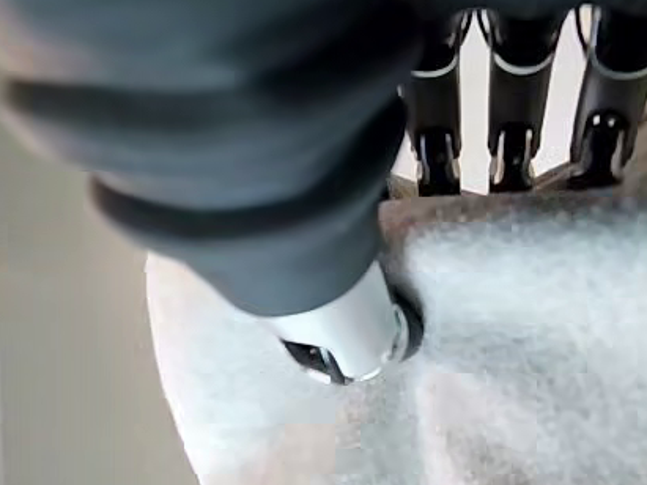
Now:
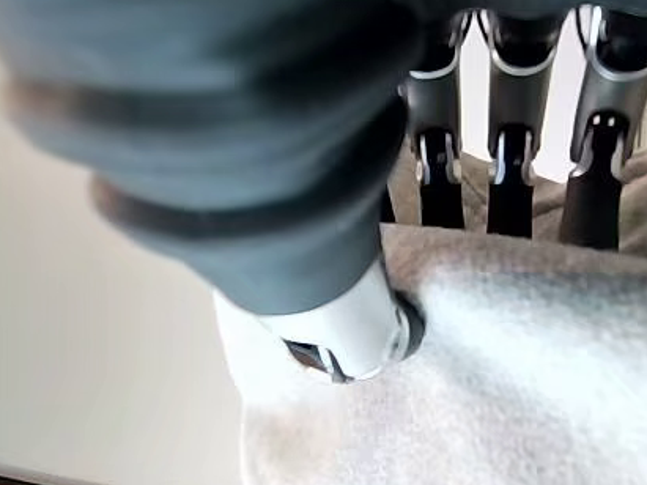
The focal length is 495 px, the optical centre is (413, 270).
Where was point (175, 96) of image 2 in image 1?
on the gripper
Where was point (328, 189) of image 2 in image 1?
on the gripper
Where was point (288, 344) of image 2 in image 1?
on the gripper
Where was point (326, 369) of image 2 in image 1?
on the gripper
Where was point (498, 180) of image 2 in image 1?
on the gripper
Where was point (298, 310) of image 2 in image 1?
on the gripper
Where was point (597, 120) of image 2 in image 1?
on the gripper
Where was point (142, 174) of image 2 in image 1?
on the gripper
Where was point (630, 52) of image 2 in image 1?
on the gripper
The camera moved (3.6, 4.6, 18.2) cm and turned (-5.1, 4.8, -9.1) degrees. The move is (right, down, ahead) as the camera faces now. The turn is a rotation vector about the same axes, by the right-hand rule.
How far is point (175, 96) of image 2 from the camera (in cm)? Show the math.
In image 1: it moves with the camera, so can't triangulate
Depth ≈ 4.8 cm
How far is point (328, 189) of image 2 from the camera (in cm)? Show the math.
In image 1: it moves with the camera, so can't triangulate
Depth ≈ 6.0 cm
